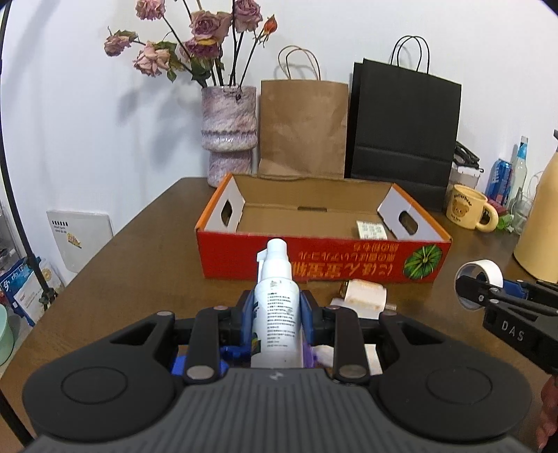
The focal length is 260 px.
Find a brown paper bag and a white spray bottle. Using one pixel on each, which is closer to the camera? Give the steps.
Brown paper bag: pixel (303, 115), depth ≈ 54.4 cm
White spray bottle: pixel (276, 324), depth ≈ 12.5 cm
Compare the depths: 12.5 < 54.4
Answer: white spray bottle
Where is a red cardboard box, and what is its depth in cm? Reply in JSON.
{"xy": [314, 213], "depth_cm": 49.9}
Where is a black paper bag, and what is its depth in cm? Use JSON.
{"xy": [407, 117], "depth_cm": 47.5}
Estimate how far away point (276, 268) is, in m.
0.16
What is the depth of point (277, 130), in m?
0.57
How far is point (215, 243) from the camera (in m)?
0.29
